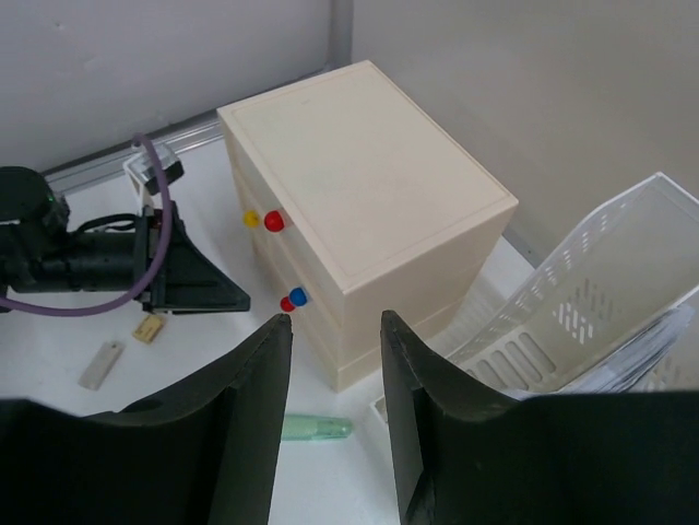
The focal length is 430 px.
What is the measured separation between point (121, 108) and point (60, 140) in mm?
111

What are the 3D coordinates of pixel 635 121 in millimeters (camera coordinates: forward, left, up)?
(429, -284, 144)

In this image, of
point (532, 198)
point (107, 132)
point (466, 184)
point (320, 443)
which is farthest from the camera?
point (107, 132)

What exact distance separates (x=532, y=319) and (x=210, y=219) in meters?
0.461

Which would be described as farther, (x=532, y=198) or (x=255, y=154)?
(x=532, y=198)

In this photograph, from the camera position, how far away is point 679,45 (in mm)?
370

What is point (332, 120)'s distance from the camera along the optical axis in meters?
0.397

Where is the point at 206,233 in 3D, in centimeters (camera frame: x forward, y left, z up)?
(61.4, 20.6, 4.6)

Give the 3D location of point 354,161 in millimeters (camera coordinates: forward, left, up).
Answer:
(369, -2, 89)

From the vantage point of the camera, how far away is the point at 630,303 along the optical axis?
38.9cm

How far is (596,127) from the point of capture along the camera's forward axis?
0.465 meters

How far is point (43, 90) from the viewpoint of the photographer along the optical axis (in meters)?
0.639

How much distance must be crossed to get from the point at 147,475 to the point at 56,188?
0.767m

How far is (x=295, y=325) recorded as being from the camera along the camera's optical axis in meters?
0.544

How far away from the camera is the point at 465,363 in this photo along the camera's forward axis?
0.523 m

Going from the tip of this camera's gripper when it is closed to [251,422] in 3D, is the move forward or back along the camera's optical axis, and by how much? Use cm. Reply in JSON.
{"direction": "back", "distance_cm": 6.0}

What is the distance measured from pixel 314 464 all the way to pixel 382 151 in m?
0.328

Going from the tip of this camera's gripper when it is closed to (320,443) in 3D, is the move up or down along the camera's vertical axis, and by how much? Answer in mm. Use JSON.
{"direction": "down", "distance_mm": 175}

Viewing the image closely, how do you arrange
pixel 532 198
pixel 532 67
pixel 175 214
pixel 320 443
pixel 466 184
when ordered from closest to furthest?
pixel 466 184 < pixel 175 214 < pixel 320 443 < pixel 532 67 < pixel 532 198

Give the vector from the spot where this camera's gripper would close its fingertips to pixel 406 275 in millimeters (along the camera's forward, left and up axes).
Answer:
(186, -48, 12)

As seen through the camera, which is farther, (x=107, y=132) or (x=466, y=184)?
(x=107, y=132)

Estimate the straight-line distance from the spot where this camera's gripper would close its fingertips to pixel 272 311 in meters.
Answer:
0.417

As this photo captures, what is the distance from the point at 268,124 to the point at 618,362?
33.0 cm

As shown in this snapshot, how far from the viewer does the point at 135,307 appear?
0.545m

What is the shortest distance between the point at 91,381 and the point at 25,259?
0.658 feet

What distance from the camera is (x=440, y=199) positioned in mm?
349

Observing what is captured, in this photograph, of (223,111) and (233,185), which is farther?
(233,185)
